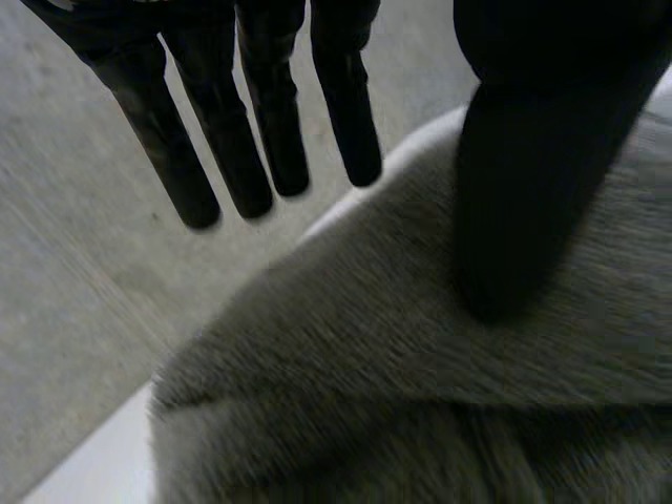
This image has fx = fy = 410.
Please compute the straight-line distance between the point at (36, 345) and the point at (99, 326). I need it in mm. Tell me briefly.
~61 mm
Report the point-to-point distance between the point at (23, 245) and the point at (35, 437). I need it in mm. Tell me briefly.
203 mm
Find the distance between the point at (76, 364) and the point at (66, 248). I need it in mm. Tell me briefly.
roughly 132 mm
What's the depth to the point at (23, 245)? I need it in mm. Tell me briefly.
Maybe 441 mm.
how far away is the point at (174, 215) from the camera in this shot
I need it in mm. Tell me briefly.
Maybe 544 mm.
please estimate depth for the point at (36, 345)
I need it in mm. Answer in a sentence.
That's 436 mm.
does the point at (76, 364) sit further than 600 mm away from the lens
no
